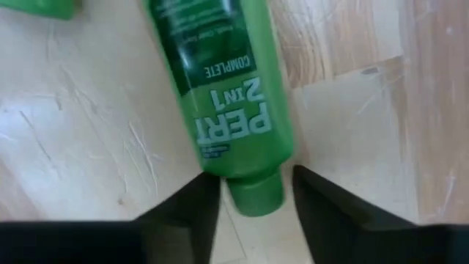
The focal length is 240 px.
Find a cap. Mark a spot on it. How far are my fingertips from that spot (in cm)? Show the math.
Where the fingertips would meet: at (258, 173), depth: about 10.9 cm
Cap: at (256, 191), depth: about 8.7 cm
Ahead = object depth - fingertip depth = 8.7 - 10.9 = -2.2 cm
Right of the fingertips: about -0.3 cm
Down from the fingertips: about 0.3 cm
Total distance = sqrt(ahead^2 + right^2 + down^2) = sqrt((-2.2)^2 + (-0.3)^2 + 0.3^2) = 2.2 cm
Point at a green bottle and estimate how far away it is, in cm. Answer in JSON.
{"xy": [214, 32], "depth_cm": 6.8}
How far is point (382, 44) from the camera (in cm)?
8.3
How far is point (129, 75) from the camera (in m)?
0.090
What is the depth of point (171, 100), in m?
0.093
